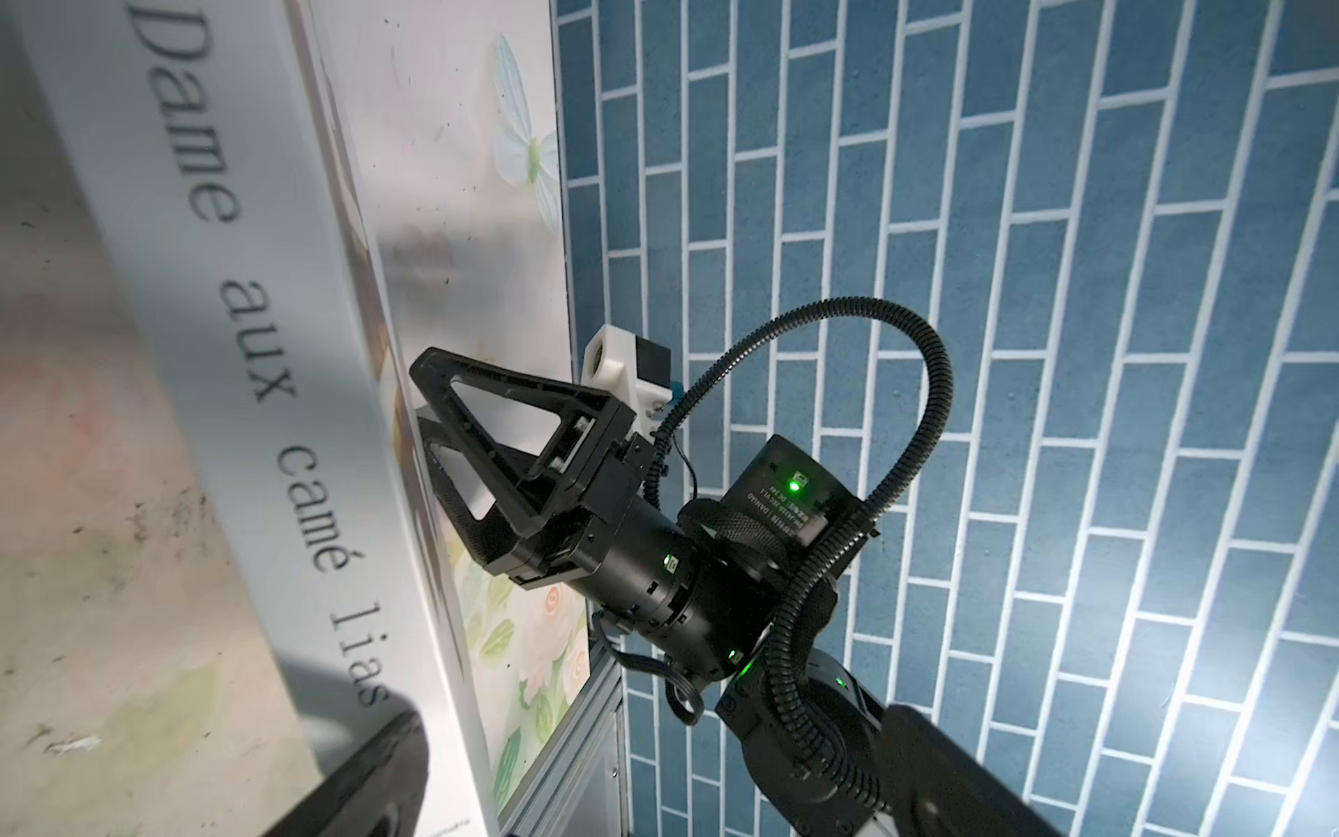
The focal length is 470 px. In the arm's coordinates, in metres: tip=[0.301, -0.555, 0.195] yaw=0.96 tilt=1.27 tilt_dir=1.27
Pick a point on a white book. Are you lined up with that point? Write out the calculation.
White book: pixel (188, 91)
Spot straight below the gripper: (96, 604)
Offset right in the image ≈ -0.036 m, after correcting for the viewing angle (in raw pixels, the point is right of the landing spot)
Offset up in the image ≈ 0.097 m
Image right, in the arm's axes = (cos(yaw), sin(yaw)) = (cos(0.96), sin(0.96)) = (0.574, 0.819)
Image up, in the arm's axes = (-sin(yaw), cos(yaw)) = (-0.819, 0.574)
Move = offset right × image right + offset up × image up = -0.036 × (0.574, 0.819) + 0.097 × (-0.819, 0.574) = (-0.100, 0.026) m
New position = tip + move = (0.301, -0.555) + (-0.100, 0.026) = (0.201, -0.529) m
Length of the move = √((-0.100)² + 0.026²) = 0.103 m
Lined up (within 0.02 m)? 0.103 ≥ 0.02, so no
